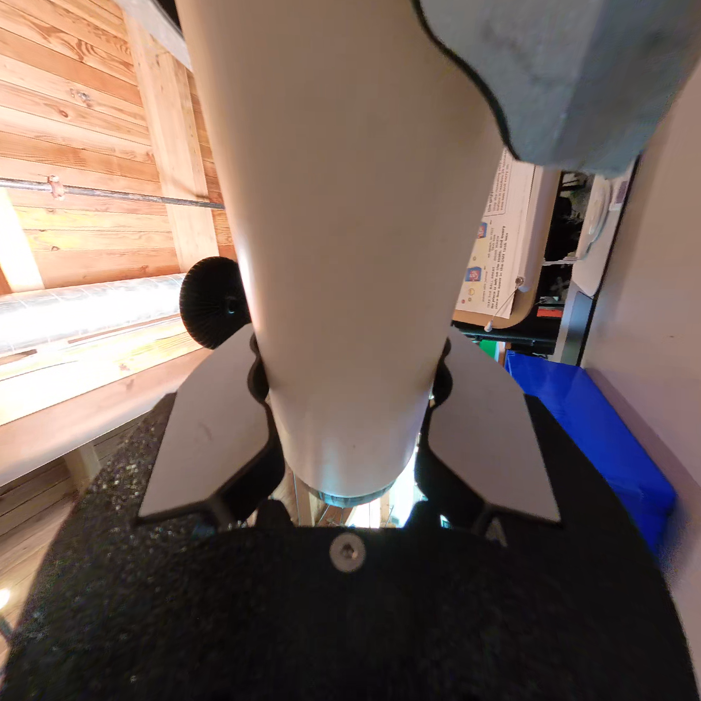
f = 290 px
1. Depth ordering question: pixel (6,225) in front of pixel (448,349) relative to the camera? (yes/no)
No.
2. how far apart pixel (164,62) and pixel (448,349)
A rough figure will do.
3.2 metres.
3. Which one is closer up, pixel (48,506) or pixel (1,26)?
Pixel (1,26).
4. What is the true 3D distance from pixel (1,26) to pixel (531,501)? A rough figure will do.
3.1 metres.
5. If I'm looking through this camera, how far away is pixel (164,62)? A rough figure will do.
2.1 metres.
